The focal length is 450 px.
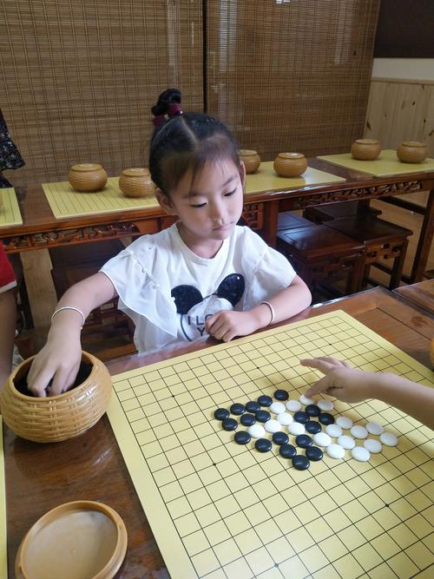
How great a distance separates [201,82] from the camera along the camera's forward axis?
299cm

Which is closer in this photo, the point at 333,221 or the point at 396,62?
the point at 333,221

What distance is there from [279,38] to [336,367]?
303 cm

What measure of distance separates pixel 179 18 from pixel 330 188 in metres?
1.59

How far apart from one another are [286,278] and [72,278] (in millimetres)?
1117

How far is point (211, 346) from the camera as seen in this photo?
90cm

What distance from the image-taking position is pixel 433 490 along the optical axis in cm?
58

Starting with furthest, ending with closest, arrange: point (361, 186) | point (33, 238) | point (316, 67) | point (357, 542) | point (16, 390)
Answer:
point (316, 67), point (361, 186), point (33, 238), point (16, 390), point (357, 542)

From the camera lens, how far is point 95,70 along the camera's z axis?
2.69m

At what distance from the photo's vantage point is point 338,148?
12.2ft

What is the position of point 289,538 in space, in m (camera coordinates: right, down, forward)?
(0.08, 0.29, 0.52)

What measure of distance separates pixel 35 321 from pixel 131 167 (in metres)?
1.20

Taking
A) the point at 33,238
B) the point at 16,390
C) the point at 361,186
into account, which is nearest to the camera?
the point at 16,390

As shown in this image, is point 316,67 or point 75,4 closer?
point 75,4

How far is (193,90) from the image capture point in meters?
2.99

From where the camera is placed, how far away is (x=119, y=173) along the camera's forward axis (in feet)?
9.93

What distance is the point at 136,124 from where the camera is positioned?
2.93m

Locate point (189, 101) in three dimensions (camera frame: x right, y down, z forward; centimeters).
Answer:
(-18, -126, 301)

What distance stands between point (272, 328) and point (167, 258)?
1.19 feet

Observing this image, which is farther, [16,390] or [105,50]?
[105,50]

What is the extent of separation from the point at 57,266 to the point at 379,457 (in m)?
1.79

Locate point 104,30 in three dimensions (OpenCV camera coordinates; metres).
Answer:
(-0.66, -1.52, 2.62)

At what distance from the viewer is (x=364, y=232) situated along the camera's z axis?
2459 millimetres
